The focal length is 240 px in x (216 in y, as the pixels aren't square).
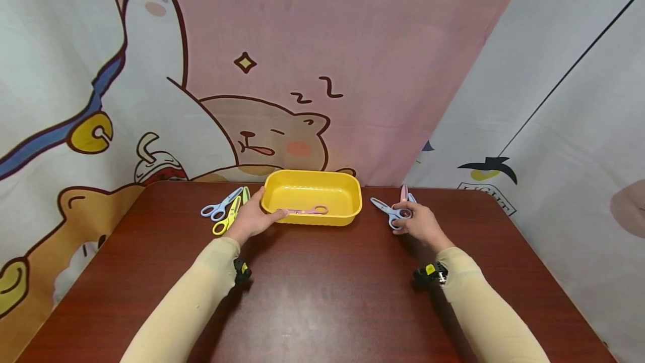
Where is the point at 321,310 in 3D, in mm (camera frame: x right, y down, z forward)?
(11, 269, 451)

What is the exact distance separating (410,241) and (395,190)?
0.195 m

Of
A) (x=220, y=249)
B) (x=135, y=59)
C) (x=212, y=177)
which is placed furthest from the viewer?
(x=212, y=177)

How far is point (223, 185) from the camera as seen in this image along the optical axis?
2.311 ft

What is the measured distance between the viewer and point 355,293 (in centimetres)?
47.9

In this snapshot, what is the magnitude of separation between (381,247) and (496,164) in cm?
41.8

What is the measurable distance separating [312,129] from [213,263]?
0.364 m

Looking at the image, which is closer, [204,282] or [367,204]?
[204,282]

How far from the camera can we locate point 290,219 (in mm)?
579

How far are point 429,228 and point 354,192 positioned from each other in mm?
226

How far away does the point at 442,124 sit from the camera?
0.541 meters

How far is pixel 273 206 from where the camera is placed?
625 mm

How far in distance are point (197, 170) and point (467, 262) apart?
681 mm

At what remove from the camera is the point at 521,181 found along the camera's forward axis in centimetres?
62.5

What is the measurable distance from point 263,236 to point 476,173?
621 millimetres

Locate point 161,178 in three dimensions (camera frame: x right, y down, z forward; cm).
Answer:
(-46.9, -1.6, 72.1)

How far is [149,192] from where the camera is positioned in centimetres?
65.0

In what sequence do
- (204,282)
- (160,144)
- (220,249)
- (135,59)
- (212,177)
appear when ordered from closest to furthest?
(204,282) < (220,249) < (135,59) < (160,144) < (212,177)

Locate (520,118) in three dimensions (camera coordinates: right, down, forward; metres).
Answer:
(0.459, -0.161, 0.531)

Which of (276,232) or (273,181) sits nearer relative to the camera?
(276,232)

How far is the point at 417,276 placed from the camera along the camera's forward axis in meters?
0.461

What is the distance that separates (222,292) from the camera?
374 mm

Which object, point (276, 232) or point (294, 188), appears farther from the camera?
point (294, 188)
